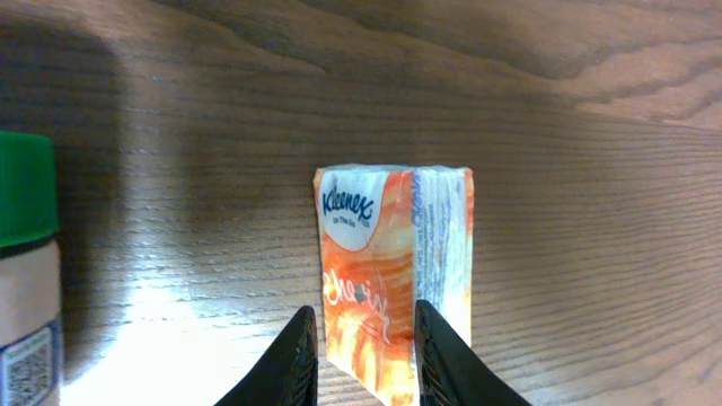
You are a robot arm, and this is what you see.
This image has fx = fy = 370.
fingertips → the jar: 0.070 metres.
